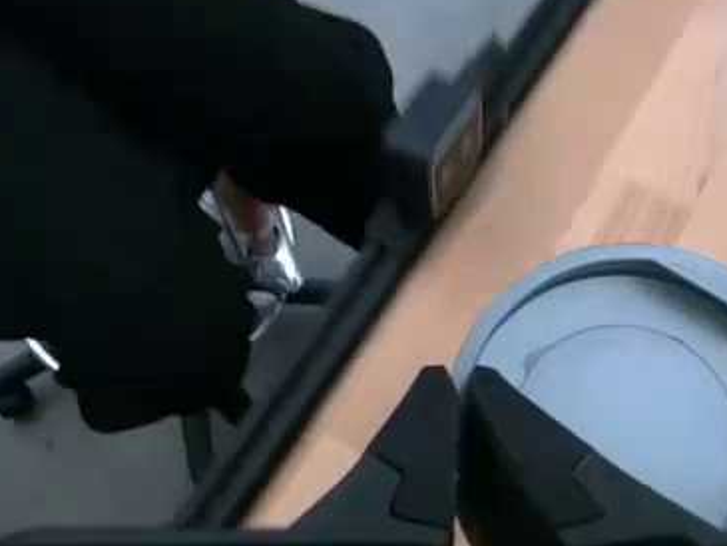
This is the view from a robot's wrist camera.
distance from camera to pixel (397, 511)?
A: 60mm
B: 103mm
A
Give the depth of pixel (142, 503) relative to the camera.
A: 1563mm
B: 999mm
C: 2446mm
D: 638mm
B
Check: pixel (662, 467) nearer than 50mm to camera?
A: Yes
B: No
B
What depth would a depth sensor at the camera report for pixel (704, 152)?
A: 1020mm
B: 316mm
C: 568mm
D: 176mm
B
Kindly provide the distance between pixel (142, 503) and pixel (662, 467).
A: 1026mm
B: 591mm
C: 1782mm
A
